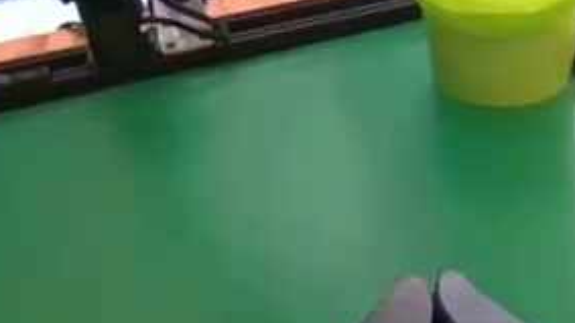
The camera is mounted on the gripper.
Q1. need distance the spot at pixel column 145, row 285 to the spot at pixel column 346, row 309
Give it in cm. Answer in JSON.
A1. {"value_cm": 12.1}

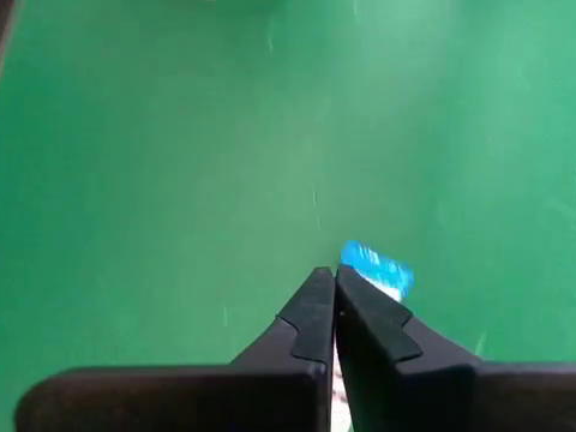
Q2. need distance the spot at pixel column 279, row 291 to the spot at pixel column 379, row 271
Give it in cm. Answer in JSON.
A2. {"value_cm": 5.0}

